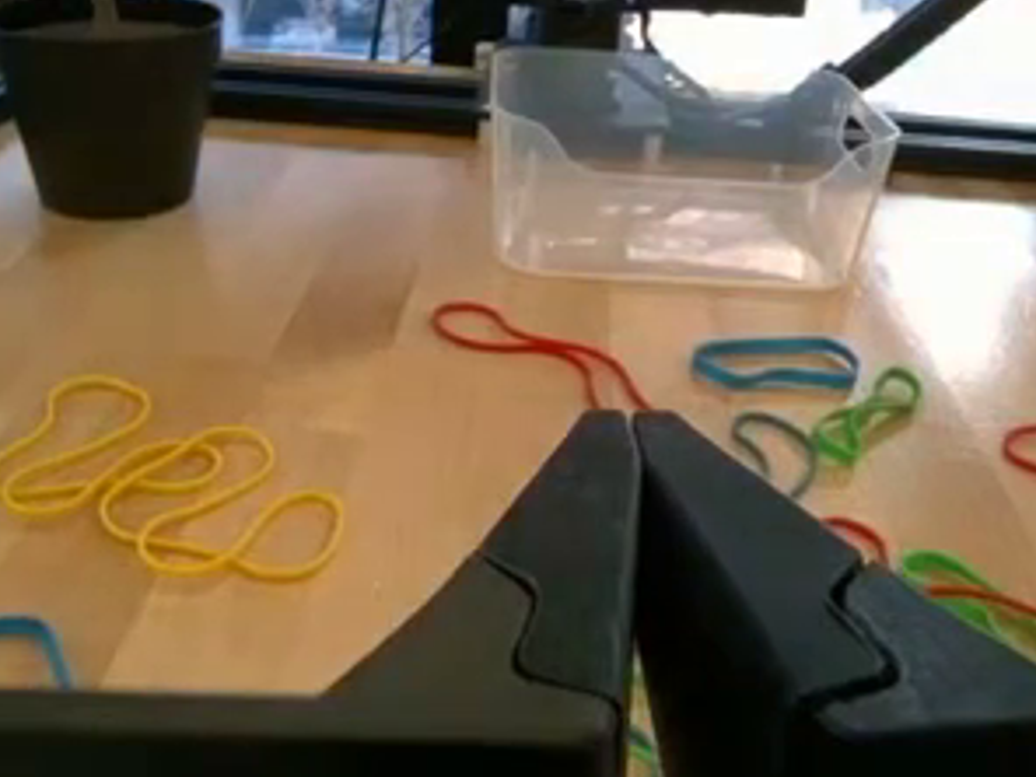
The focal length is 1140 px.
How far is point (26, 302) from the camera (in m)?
0.498
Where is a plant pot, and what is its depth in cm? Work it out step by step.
Pixel: (106, 82)
Edge pixels: (12, 105), (208, 105)
Size in the image = 208 - 12 = 196 px
True size ~ 9.5 cm
Depth = focal length * true size / size in the image = 1140 * 9.5 / 196 = 55.3 cm
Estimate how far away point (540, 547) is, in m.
0.076
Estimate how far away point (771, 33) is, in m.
1.219
